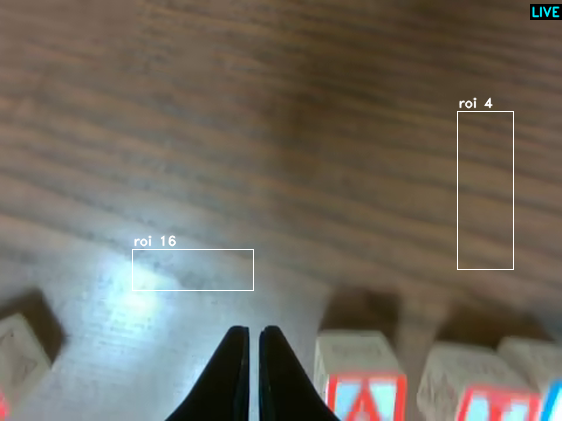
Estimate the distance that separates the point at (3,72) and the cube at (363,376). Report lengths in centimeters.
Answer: 18.1
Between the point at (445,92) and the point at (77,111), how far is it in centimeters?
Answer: 14.5
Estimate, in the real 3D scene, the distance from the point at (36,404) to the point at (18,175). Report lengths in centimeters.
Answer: 10.9
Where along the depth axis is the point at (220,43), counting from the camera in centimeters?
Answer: 14.3
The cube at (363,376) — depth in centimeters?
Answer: 14.2
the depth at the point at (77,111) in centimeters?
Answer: 14.5
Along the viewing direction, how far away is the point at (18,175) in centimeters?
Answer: 14.8
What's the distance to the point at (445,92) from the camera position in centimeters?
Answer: 15.2
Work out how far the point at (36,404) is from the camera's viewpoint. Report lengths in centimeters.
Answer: 17.0
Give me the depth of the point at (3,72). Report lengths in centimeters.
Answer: 14.0
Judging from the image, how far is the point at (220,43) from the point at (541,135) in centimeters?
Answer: 13.1
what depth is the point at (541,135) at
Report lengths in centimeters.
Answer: 15.8
